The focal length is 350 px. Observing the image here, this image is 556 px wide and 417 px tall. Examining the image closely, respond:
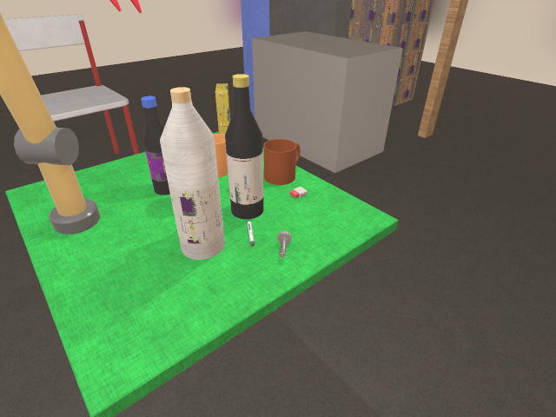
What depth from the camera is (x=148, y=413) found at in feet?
3.354

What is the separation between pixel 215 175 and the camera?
2.009 ft

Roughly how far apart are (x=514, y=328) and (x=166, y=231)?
1270mm

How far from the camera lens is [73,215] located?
0.739 meters

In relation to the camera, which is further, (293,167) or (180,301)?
(293,167)

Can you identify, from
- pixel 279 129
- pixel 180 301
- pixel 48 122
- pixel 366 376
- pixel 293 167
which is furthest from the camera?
pixel 279 129

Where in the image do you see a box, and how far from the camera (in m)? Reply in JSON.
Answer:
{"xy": [222, 107], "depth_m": 1.064}

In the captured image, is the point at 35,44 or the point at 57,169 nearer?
the point at 57,169

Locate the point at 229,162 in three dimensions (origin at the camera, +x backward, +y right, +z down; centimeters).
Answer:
(-72.6, -9.9, -9.6)

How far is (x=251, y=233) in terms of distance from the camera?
73.7cm

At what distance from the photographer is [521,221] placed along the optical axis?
1.818 m

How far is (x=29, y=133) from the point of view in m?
0.627

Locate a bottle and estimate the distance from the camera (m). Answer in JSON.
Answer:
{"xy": [192, 178], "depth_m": 0.582}

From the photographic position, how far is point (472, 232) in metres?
1.737

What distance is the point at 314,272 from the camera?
65.5cm

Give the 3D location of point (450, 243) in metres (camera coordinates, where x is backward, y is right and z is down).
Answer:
(-1.665, 0.815, 0.166)

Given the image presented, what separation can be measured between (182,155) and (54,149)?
271mm

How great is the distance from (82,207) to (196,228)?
294mm

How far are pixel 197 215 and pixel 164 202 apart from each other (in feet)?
0.849

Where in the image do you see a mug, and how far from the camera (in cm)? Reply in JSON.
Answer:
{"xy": [281, 162], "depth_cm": 88.0}
